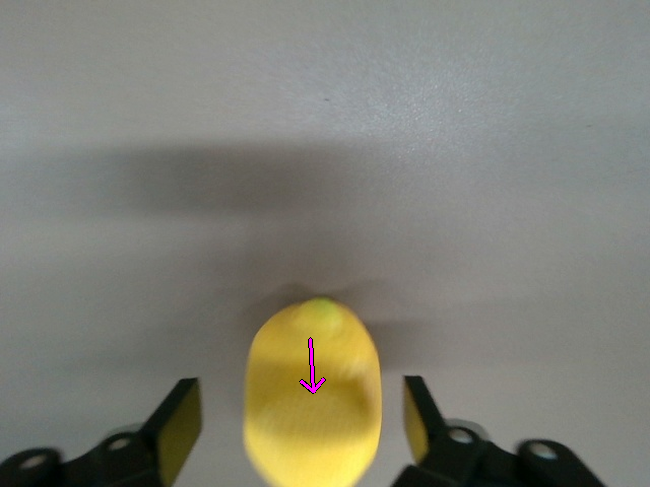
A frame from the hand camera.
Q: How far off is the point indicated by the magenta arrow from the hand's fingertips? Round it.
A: 1 cm.
